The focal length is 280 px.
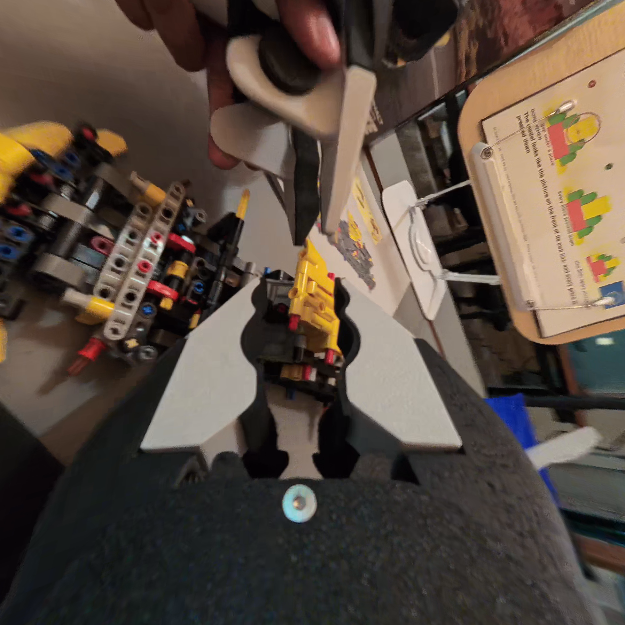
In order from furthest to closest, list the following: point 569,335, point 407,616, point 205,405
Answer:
point 569,335, point 205,405, point 407,616

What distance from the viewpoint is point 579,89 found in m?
0.300

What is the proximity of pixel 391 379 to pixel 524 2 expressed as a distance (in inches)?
15.57

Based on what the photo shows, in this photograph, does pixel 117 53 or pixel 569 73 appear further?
pixel 569 73

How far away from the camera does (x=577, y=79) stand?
29.8 centimetres

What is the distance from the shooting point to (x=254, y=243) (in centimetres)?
21.6

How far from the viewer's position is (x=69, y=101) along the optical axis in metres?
0.137

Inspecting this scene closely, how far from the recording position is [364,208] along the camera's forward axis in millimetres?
367

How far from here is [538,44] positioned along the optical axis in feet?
0.984

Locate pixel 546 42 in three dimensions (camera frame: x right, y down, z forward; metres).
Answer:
(0.243, -0.281, 0.296)

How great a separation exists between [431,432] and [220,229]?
15.1 cm

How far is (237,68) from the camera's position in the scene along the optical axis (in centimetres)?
10.3

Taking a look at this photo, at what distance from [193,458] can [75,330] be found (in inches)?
4.22

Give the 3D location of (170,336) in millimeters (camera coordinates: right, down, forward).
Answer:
(-74, 12, 142)

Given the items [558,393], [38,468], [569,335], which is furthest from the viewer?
[558,393]

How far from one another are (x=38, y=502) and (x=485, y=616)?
0.448ft

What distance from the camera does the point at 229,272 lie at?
0.488ft

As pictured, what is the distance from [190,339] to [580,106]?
0.450 meters

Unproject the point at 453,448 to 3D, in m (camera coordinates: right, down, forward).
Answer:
(0.031, 0.030, 0.063)

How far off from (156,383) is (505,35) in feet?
1.385

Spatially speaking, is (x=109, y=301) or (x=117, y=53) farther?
(x=117, y=53)

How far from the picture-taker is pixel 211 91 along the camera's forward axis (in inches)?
5.52
